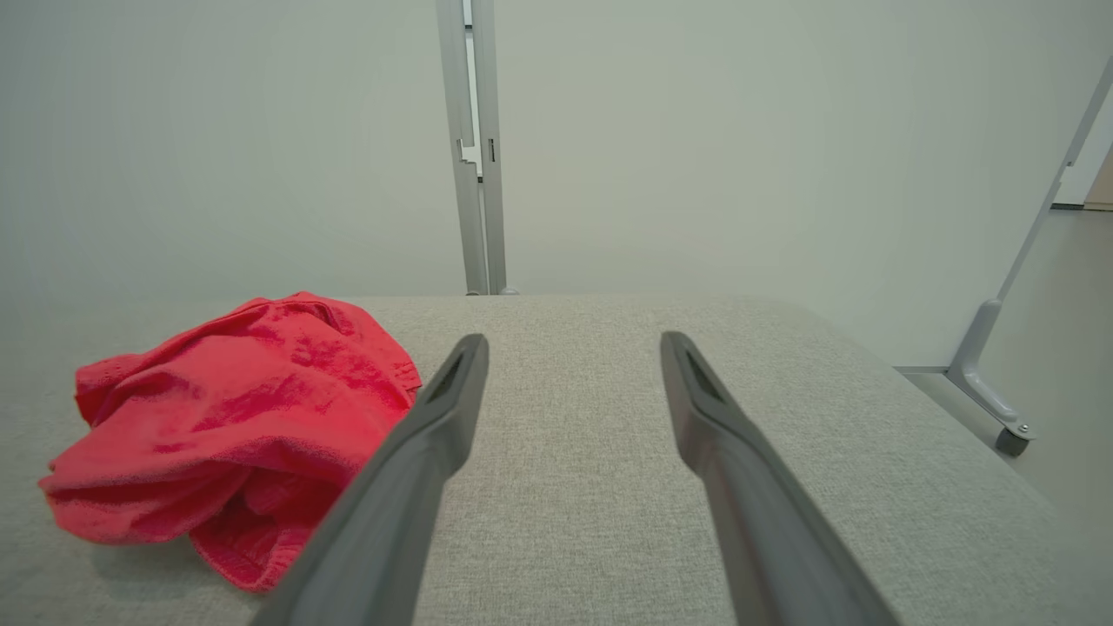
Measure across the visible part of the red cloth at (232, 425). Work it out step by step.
Physical size: about 13.4 cm
Edge pixels: (193, 542), (275, 300)
Size in pixels = sqrt((275 - 193)^2 + (542 - 300)^2) = 256 px
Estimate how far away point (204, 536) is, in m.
0.196
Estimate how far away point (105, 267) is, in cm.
75.9
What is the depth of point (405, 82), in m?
0.643
